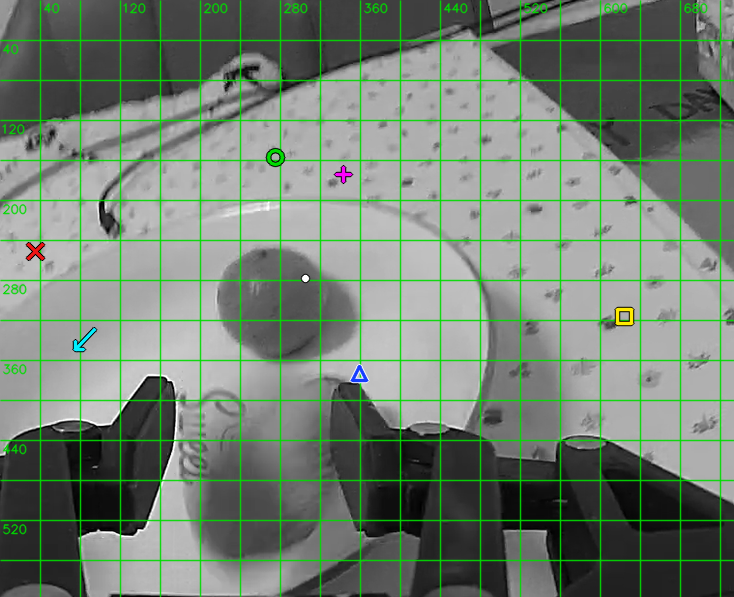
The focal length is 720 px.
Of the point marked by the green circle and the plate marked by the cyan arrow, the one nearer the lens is the plate marked by the cyan arrow.
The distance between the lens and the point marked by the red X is 16.8 inches.
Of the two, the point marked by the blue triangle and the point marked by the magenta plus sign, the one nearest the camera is the point marked by the blue triangle.
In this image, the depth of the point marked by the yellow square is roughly 9.8 inches.
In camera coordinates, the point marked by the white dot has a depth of 10.3 inches.
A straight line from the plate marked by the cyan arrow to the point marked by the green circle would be 8.1 inches long.
